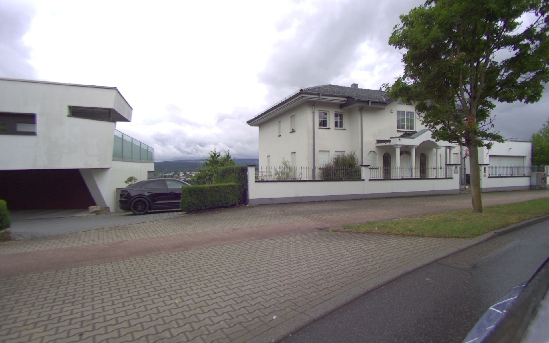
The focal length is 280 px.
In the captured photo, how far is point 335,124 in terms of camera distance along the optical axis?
69.6 ft

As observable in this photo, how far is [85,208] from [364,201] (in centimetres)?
1704

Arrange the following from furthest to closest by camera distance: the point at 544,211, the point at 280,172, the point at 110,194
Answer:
the point at 280,172
the point at 110,194
the point at 544,211

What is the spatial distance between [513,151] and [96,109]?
109ft

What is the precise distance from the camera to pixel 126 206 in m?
12.5

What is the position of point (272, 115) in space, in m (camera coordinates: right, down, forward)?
(0.15, -4.57, 25.31)

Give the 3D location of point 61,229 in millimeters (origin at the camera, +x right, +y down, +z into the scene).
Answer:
(-6185, 1744, 8380)

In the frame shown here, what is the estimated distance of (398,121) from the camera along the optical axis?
22277 millimetres

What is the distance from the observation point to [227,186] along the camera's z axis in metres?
12.6

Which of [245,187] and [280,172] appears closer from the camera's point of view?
[245,187]

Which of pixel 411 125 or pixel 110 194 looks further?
pixel 411 125

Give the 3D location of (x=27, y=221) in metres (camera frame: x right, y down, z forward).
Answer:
(-11.59, 2.45, 13.53)

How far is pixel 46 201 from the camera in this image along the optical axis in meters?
18.3

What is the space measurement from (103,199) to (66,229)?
965 centimetres

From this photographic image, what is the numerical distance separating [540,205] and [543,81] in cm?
434

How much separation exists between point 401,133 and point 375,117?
9.06 feet

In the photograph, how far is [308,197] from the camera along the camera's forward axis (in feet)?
46.8

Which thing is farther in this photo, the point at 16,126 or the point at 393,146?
the point at 393,146

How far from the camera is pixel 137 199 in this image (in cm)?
1257

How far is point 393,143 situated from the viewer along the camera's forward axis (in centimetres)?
1986

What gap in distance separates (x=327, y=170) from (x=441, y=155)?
11.4 metres

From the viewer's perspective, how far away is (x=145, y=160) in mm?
23155

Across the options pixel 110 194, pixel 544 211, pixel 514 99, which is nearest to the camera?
pixel 544 211
